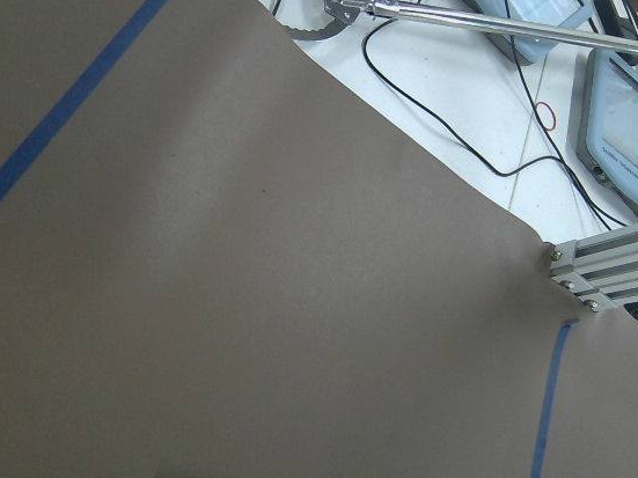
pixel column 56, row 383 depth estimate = 255 millimeters
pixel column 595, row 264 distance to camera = 426 millimeters
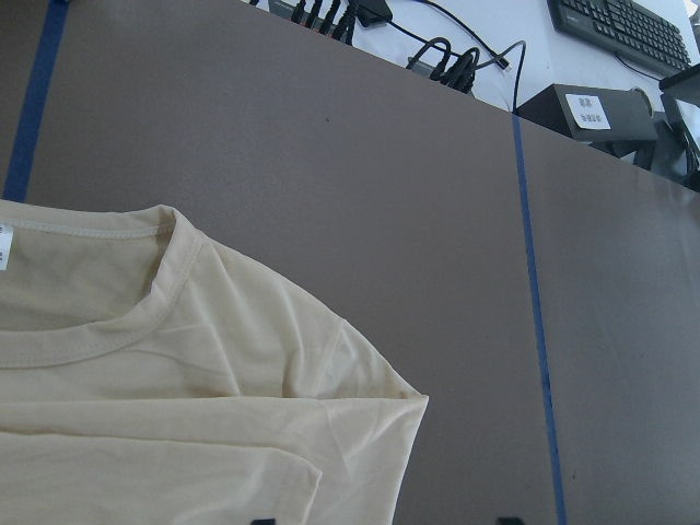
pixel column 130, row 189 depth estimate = 298 millimeters
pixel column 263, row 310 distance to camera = 312 millimeters
